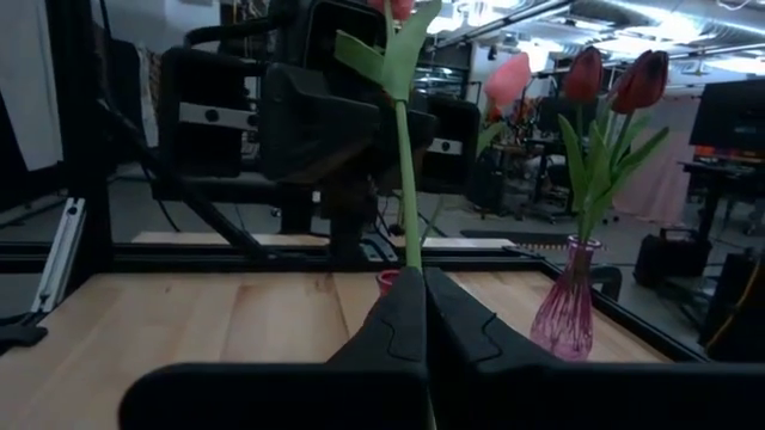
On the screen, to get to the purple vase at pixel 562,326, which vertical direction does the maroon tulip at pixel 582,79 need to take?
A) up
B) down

B)

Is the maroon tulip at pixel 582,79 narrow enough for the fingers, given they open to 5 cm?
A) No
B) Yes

B)

